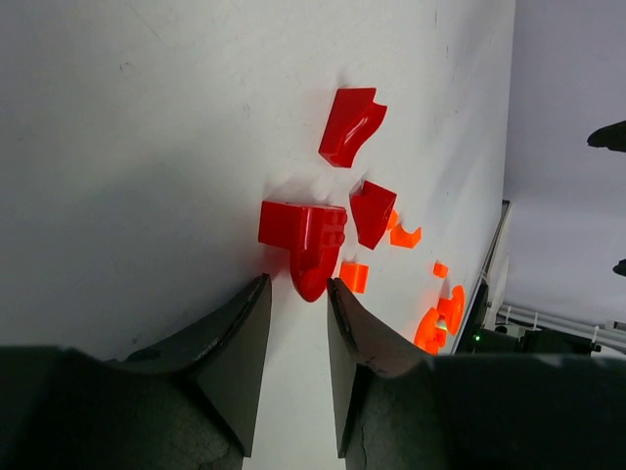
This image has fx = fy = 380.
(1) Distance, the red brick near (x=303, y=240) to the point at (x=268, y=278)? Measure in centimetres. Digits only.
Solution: 1.9
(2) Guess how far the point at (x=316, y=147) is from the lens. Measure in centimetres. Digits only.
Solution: 16.6
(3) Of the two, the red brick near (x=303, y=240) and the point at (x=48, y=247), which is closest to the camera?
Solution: point at (x=48, y=247)
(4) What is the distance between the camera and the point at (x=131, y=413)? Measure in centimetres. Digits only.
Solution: 4.5
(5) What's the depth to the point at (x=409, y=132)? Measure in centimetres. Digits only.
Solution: 25.0
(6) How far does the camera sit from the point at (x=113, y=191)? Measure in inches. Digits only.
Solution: 3.8
